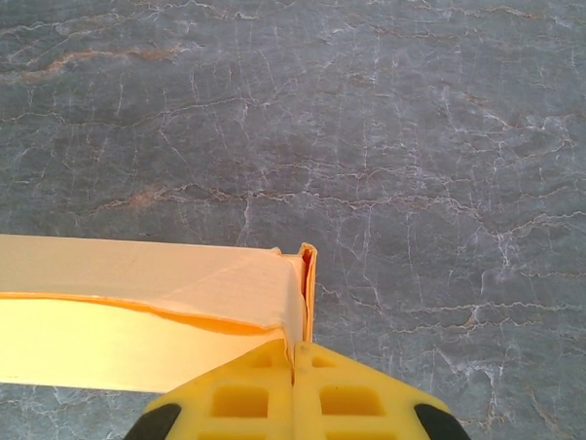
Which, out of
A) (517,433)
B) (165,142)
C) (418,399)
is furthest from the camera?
(165,142)

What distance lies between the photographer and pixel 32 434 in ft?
0.623

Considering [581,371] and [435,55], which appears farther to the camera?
[435,55]

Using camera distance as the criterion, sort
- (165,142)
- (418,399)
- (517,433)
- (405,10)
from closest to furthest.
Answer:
(418,399) < (517,433) < (165,142) < (405,10)

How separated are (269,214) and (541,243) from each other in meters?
0.157

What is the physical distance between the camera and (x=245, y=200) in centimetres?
22.2

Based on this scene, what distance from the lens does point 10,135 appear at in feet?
0.765

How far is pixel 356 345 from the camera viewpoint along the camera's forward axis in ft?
0.658

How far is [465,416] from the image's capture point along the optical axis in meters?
0.191

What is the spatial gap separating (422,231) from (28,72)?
268 mm

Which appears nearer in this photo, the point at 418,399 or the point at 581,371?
the point at 418,399

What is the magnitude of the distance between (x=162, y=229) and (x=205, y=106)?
82mm

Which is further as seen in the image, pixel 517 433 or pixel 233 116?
pixel 233 116

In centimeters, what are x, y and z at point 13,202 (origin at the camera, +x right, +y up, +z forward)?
(-16.4, 1.0, 22.2)

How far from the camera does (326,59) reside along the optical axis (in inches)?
9.74

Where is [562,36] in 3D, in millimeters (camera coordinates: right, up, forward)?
(181, 124, 252)

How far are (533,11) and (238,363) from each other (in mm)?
306

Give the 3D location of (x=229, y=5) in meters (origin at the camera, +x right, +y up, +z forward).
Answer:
(-0.044, 0.147, 0.259)

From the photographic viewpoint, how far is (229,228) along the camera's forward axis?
0.218 meters

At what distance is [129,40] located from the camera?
0.252 m

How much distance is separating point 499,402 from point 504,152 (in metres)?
0.142

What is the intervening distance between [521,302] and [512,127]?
108 mm

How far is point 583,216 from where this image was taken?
0.219 metres
